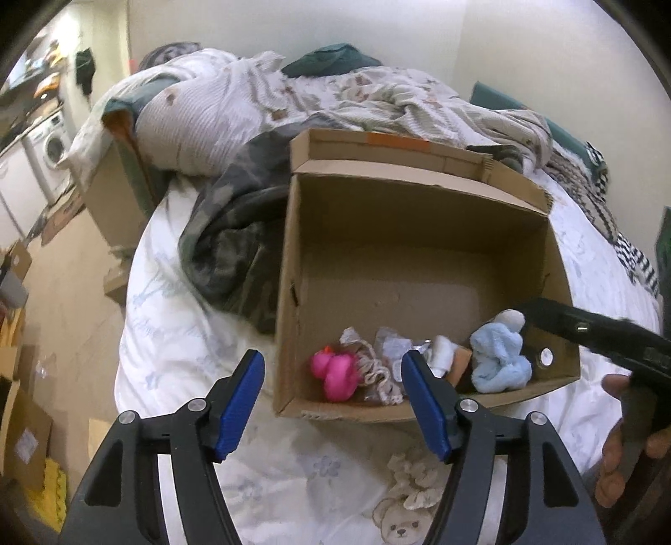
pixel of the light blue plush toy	<499, 356>
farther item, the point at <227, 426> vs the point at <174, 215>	point at <174, 215>
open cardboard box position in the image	<420, 235>
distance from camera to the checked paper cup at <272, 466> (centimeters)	Not in view.
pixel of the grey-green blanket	<235, 235>
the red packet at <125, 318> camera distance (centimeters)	No red packet in view.
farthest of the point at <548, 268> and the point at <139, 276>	point at <139, 276>
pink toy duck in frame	Yes.
